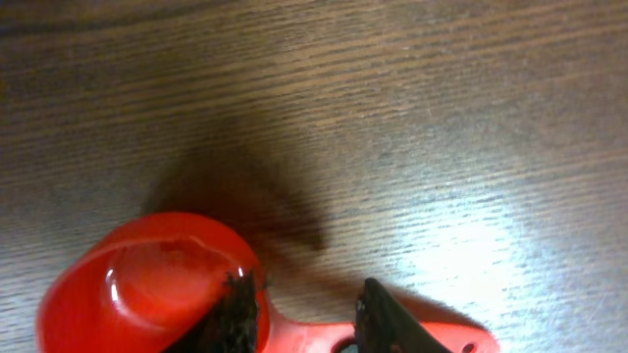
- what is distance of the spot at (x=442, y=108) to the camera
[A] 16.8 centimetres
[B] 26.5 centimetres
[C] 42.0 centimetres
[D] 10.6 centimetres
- D
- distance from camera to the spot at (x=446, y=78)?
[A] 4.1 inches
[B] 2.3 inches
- A
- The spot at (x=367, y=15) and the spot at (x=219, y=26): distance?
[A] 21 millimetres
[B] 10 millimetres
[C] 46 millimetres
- C
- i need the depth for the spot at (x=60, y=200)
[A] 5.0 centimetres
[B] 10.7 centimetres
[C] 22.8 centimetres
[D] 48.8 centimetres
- B
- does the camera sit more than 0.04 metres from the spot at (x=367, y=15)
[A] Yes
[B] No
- A
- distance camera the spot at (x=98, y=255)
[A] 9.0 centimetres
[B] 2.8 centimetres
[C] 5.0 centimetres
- A
